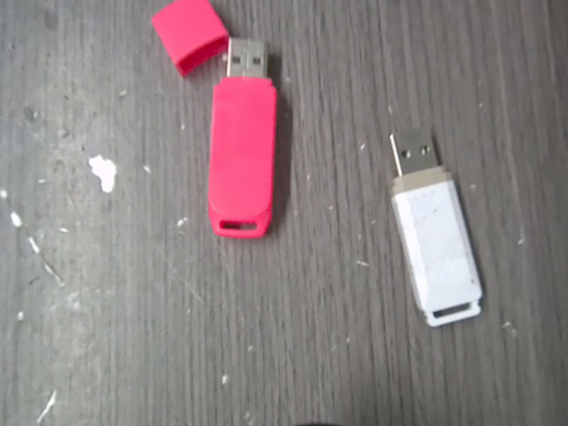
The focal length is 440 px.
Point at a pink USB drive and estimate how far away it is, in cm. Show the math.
Position in the image: (243, 99)
Endpoints: (238, 238), (247, 39)
Apparent size = √((247 − 238)² + (238 − 39)²) = 199 px
Actual size ≈ 5.5 cm
Distance from the camera = focal length × actual size / apparent size = 440 × 5.5 / 199 = 12.2 cm
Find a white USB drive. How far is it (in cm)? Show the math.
Position in the image: (426, 206)
Endpoints: (400, 234), (464, 218)
Apparent size = √((464 − 400)² + (234 − 218)²) = 66 px
Actual size ≈ 1.9 cm
Distance from the camera = focal length × actual size / apparent size = 440 × 1.9 / 66 = 12.7 cm
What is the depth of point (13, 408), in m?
0.12
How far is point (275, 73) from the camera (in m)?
0.14
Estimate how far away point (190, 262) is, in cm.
12.9
